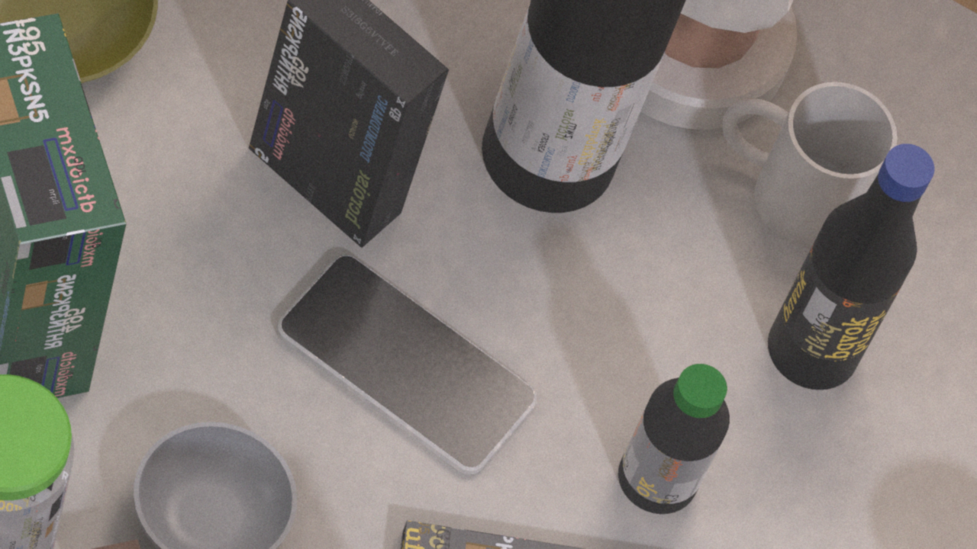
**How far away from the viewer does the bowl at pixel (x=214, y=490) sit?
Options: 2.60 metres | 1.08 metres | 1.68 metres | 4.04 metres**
2.60 metres

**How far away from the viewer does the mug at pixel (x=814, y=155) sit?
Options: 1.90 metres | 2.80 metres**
2.80 metres

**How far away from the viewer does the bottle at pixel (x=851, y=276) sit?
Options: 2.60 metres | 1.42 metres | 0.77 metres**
2.60 metres

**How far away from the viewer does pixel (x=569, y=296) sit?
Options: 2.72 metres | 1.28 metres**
2.72 metres

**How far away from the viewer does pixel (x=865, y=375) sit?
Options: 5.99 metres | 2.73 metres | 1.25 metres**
2.73 metres

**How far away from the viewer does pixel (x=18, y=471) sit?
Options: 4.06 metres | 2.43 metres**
2.43 metres

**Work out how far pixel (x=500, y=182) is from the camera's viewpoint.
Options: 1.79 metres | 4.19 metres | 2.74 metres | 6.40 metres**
2.74 metres

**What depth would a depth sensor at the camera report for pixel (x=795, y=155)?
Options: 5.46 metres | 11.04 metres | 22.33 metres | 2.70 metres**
2.70 metres

